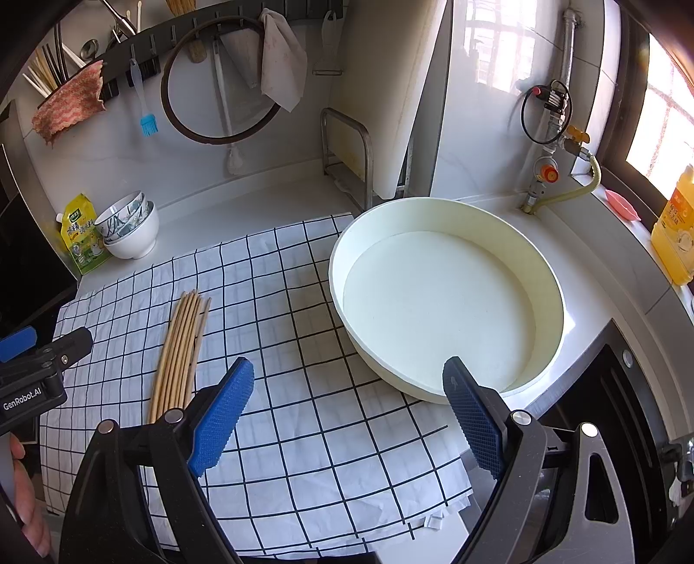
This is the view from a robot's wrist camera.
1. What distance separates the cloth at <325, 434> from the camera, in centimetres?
23.3 cm.
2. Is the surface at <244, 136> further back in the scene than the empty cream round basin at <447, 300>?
Yes.
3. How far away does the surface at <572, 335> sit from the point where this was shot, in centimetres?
28.5 cm.
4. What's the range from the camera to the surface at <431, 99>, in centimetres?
27.3 cm.
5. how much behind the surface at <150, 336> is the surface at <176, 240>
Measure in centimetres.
12.9 cm.
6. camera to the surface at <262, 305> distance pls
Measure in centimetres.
32.6 cm.
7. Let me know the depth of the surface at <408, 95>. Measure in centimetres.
24.2 cm.
